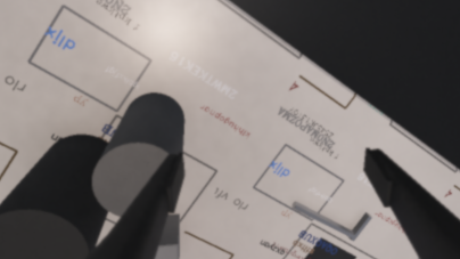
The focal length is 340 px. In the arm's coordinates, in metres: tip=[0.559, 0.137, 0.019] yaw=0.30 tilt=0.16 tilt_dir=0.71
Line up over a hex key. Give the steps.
Hex key: pixel (334, 224)
Going straight down, the gripper lands at: (238, 85)
Gap right in the image ≈ 0.078 m
Gap up in the image ≈ -0.127 m
Image right, in the arm's axes = (cos(yaw), sin(yaw)) = (cos(0.30), sin(0.30)) = (0.955, 0.296)
Image up, in the arm's axes = (-sin(yaw), cos(yaw)) = (-0.296, 0.955)
Move = gap right × image right + gap up × image up = 0.078 × (0.955, 0.296) + (-0.127) × (-0.296, 0.955) = (0.112, -0.098) m
Target = tip + move = (0.559, 0.137) + (0.112, -0.098) = (0.671, 0.039) m
Length of the move = √(0.112² + (-0.098)²) = 0.149 m
Lined up to begin with (within 0.02 m)? 0.149 ≥ 0.02, so no
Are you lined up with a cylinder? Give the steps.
Cylinder: pixel (138, 150)
Going straight down, the gripper lands at: (238, 85)
Gap right in the image ≈ -0.060 m
Gap up in the image ≈ -0.004 m
Image right, in the arm's axes = (cos(yaw), sin(yaw)) = (cos(0.30), sin(0.30)) = (0.955, 0.296)
Image up, in the arm's axes = (-sin(yaw), cos(yaw)) = (-0.296, 0.955)
Move = gap right × image right + gap up × image up = -0.060 × (0.955, 0.296) + (-0.004) × (-0.296, 0.955) = (-0.056, -0.022) m
Target = tip + move = (0.559, 0.137) + (-0.056, -0.022) = (0.503, 0.115) m
Length of the move = √((-0.056)² + (-0.022)²) = 0.060 m
Lined up (within 0.02 m)? 0.060 ≥ 0.02, so no
